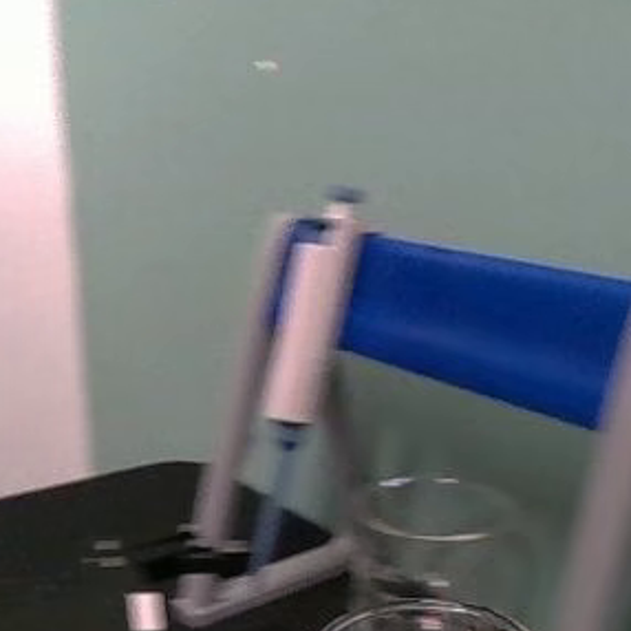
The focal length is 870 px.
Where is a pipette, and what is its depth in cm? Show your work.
Position in the image: (323, 263)
Edge pixels: (267, 375), (323, 385)
Span in pixels = sqrt((323 - 267)^2 + (385 - 375)^2) = 57 px
Physical span ≈ 3.5 cm
Distance from the camera = focal length * physical span / span in pixels = 870 * 3.5 / 57 = 53.4 cm
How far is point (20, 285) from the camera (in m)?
1.005
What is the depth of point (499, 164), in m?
0.535
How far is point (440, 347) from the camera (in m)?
0.457
